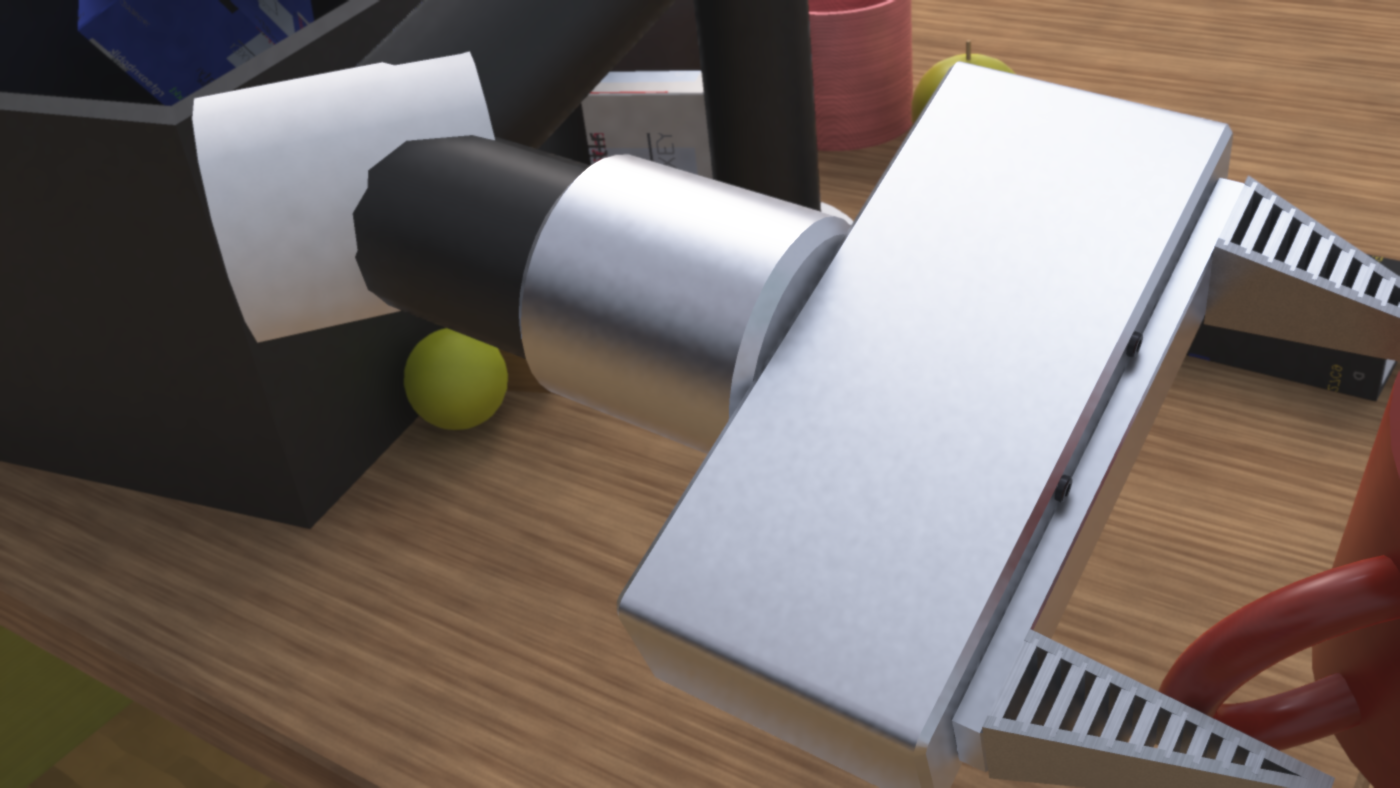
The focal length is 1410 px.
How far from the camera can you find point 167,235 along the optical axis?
487 millimetres

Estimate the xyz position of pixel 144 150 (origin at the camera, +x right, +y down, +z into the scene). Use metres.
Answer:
(-0.185, -0.081, 0.468)

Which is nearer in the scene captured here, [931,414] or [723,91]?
[931,414]

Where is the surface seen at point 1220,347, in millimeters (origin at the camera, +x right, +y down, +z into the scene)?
(213, -19, 574)

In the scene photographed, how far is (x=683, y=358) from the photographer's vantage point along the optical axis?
0.280 m

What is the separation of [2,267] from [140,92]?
309 millimetres

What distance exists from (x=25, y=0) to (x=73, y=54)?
0.040 meters

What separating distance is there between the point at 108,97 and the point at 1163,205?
2.227 feet

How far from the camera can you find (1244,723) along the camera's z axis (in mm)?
255

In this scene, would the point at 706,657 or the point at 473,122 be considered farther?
the point at 473,122

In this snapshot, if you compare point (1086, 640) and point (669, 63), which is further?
point (669, 63)

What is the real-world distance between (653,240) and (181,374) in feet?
1.003

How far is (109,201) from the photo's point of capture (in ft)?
1.606

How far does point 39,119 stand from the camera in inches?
18.90

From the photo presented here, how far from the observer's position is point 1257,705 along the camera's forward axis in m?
0.260

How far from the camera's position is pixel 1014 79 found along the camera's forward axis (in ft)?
0.997

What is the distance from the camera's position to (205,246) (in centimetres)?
48.3
